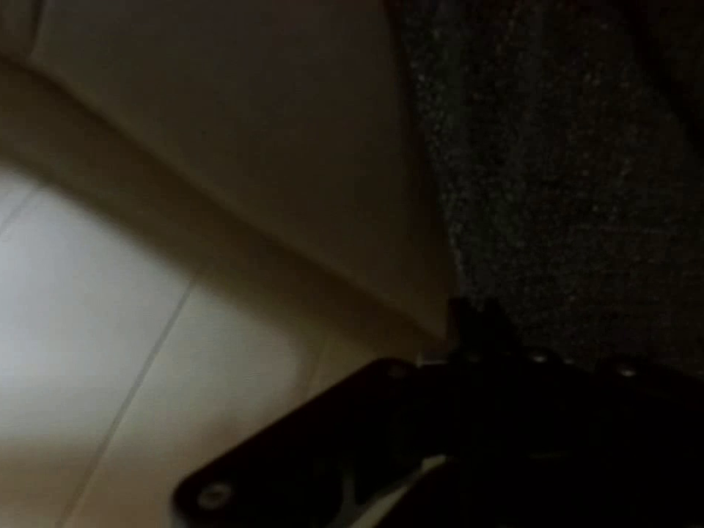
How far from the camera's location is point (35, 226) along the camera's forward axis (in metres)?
0.245

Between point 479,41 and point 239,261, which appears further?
point 239,261

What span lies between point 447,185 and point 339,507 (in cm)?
9.6

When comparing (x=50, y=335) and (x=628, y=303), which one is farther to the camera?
(x=50, y=335)

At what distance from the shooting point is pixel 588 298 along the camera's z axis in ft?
0.518

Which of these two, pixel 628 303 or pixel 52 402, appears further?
pixel 52 402

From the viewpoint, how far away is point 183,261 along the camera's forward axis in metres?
0.269

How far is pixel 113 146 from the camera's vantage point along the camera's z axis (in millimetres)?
219

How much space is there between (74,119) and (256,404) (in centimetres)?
14.6

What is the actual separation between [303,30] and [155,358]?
0.161 m

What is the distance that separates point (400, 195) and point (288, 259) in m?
0.088

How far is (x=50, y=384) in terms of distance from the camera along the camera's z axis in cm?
22.3

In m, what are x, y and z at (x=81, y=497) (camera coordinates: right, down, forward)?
(-0.104, 0.090, 0.213)

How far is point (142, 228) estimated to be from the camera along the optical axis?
0.260 metres

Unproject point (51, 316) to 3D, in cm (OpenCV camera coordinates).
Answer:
(-12.6, 2.2, 23.3)

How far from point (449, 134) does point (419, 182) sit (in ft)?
0.081

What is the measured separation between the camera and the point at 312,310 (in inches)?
11.03

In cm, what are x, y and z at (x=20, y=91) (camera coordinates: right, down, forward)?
(-12.3, -6.4, 20.8)

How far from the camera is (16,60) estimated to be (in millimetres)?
189

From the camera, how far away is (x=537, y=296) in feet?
0.520

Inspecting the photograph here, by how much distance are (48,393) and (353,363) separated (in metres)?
0.143
